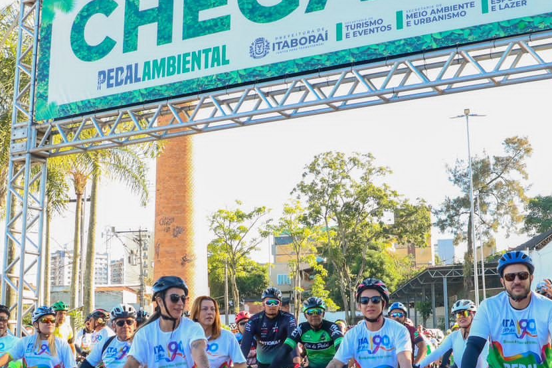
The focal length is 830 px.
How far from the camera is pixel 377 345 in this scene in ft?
22.3

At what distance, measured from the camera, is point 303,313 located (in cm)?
999

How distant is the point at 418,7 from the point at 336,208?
1220 inches

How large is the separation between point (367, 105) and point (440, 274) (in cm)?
3532

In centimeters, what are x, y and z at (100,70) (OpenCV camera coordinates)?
(-279, -182, 1339)

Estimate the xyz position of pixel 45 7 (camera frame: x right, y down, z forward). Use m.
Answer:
(-3.88, -2.97, 14.19)

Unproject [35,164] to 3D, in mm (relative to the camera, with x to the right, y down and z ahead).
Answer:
(-4142, -337, 14483)

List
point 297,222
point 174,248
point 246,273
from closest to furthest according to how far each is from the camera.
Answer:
point 174,248 → point 297,222 → point 246,273

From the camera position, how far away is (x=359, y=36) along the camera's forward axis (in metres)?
11.1

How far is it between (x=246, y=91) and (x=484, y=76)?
3445 millimetres

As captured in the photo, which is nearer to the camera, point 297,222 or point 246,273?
point 297,222

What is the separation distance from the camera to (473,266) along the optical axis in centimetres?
4645

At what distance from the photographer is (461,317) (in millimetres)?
10227

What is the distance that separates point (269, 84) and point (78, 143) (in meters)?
3.50

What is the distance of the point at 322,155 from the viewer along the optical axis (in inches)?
1616

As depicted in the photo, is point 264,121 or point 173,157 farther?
point 173,157

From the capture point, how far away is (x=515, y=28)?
33.0 feet

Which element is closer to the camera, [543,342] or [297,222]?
[543,342]

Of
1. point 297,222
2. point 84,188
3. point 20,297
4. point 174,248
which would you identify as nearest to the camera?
point 20,297

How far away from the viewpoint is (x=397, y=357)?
6.58 metres

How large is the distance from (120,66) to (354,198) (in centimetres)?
2910

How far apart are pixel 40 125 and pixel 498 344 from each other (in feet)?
32.5

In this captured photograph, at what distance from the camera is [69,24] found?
547 inches
